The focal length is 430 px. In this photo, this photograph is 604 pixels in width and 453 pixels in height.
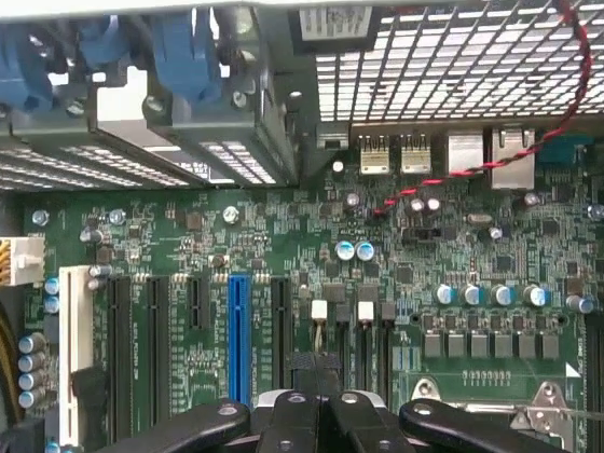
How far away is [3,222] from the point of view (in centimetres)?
21.0

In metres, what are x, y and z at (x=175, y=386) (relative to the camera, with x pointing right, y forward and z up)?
(-0.063, 0.208, -0.080)

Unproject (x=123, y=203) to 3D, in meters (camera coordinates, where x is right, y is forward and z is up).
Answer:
(-0.091, 0.213, 0.012)

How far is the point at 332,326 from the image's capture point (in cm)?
20.0

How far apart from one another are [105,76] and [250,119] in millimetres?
37

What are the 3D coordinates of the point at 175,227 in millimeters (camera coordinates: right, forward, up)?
(-63, 211, 0)

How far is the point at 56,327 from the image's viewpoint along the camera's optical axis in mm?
209

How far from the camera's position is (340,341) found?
20.0cm

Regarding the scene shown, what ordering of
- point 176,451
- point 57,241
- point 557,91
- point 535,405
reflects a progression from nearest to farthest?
point 176,451, point 557,91, point 535,405, point 57,241

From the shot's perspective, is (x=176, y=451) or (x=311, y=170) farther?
(x=311, y=170)

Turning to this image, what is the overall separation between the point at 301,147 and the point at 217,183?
0.045m

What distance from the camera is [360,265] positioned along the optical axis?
0.668 feet

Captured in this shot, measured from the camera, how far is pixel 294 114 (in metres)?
0.153

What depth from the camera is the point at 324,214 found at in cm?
20.6

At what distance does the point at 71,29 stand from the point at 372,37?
0.065 m

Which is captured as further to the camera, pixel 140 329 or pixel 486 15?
pixel 140 329

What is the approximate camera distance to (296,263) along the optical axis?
20.6cm

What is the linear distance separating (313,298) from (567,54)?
0.138 metres

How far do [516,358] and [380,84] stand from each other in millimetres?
145

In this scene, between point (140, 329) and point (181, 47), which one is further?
point (140, 329)

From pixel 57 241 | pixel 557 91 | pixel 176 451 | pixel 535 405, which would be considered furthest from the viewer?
pixel 57 241

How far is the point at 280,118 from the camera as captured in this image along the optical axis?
13.2 centimetres

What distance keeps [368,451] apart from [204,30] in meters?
0.089
